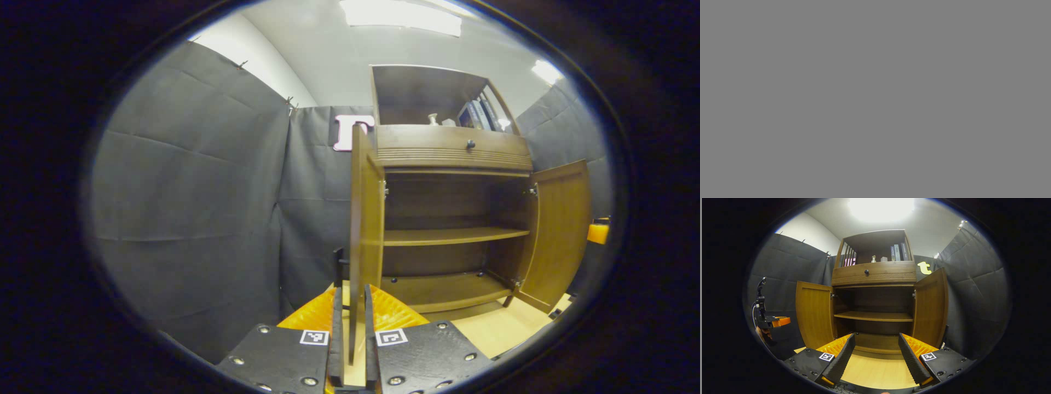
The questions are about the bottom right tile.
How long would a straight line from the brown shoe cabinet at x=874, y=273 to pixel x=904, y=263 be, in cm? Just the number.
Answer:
19.0
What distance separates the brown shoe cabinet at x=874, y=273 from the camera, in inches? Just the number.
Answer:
19.3
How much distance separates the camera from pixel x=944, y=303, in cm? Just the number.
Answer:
16.9
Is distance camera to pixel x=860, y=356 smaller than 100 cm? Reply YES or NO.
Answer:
YES
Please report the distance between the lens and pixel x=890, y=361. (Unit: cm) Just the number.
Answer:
46.7
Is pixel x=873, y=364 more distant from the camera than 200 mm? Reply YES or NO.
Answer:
YES
